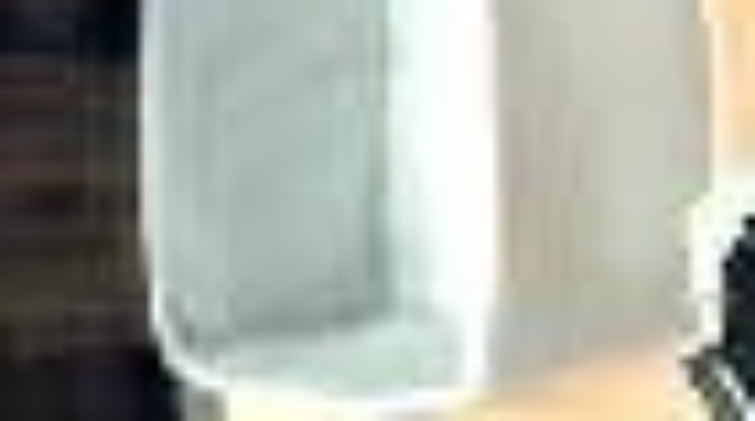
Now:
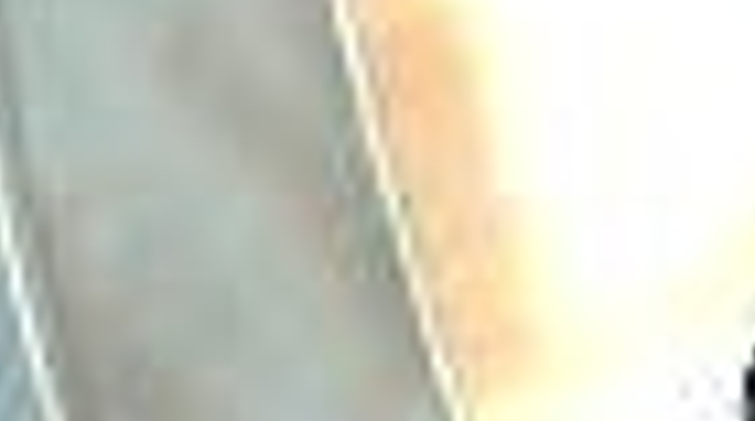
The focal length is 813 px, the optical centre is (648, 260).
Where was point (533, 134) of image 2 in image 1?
out of view
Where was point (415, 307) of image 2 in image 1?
[713, 106]
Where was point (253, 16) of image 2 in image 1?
out of view
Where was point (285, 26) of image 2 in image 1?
out of view
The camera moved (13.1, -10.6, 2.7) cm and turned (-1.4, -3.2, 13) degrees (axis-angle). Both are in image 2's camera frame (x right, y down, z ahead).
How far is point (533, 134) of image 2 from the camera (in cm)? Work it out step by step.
Match in image 1: out of view, so can't triangulate
Estimated depth ≈ 29.5 cm
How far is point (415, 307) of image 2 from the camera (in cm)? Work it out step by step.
Match in image 1: (713, 106)
Lens distortion: small
Corrected for the turn = (713, 106) rotated by (1.4, 3.2, -13) degrees = (720, 69)
Disparity in x = 720 − 415 = 305 px
Pixels from centre = 720 − 648 = 72 px
Depth = (focal length × move right − pixels from centre × move ahead) ÷ disparity = (813 × 13.1 − 72 × 2.7) ÷ 305 = (10650.3 − 194.4) ÷ 305 = 10455.9 ÷ 305 = 34.3 cm
